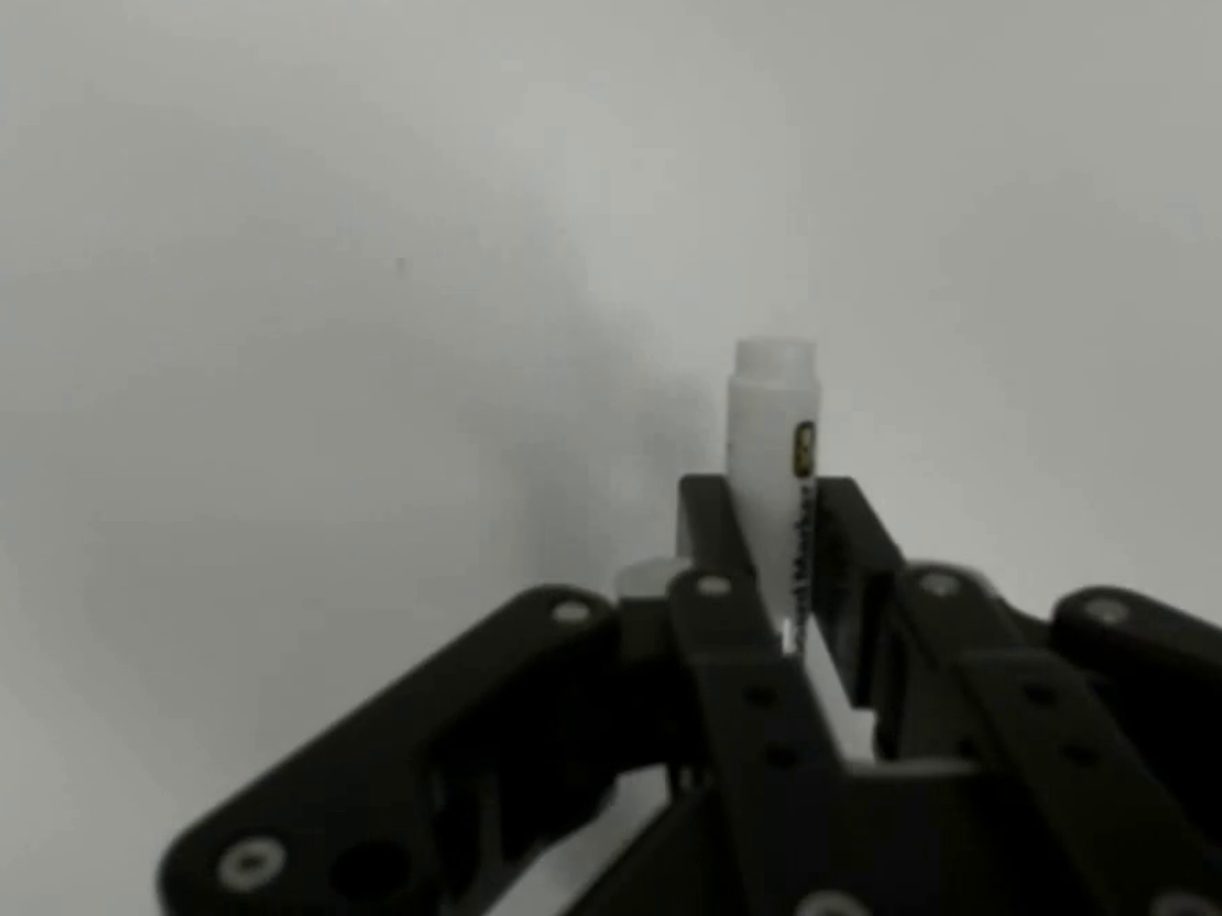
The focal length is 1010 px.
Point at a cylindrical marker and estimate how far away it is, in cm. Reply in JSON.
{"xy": [774, 386], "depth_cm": 16.0}
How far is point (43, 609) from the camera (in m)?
0.20
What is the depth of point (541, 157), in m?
0.20
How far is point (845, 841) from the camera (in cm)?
7.7
